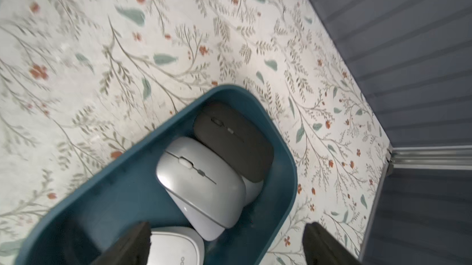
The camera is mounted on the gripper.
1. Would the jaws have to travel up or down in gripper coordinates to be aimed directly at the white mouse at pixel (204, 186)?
It's down.
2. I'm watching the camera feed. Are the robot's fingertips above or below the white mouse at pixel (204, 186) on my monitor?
In the 2D image, the robot's fingertips are below the white mouse at pixel (204, 186).
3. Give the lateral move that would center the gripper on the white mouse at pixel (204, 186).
Something like 2.6 cm to the left.
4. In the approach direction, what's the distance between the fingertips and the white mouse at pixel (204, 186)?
8.3 cm more.
